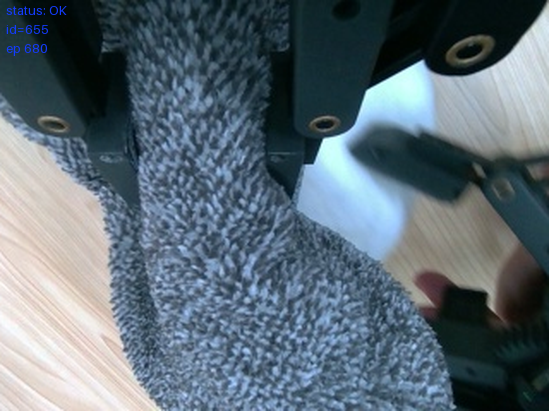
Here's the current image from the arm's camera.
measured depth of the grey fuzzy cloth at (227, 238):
0.076 m
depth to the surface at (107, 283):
0.231 m
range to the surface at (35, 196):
0.210 m
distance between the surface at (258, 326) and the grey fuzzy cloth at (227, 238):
0.021 m
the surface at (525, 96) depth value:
0.229 m
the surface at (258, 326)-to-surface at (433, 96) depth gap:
0.141 m
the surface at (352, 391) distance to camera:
0.086 m
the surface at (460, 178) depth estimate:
0.118 m
